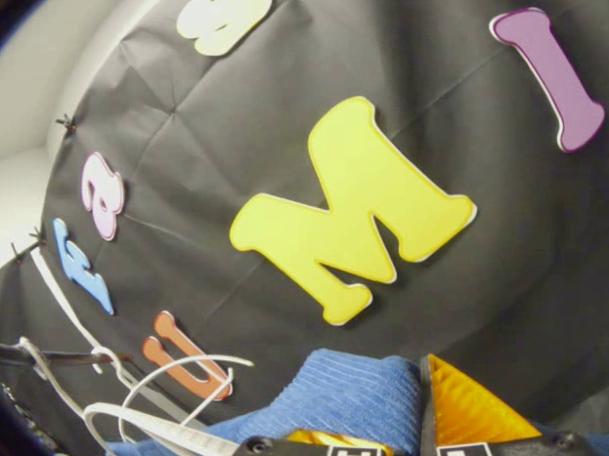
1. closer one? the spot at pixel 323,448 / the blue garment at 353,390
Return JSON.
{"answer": "spot at pixel 323,448"}
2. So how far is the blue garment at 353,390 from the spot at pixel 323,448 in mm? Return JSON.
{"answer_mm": 40}
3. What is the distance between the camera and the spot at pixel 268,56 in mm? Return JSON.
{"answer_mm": 485}
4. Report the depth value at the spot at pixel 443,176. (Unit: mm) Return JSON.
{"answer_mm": 424}
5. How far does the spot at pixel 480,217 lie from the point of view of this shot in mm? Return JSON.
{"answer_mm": 415}
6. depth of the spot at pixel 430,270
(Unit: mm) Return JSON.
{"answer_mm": 458}
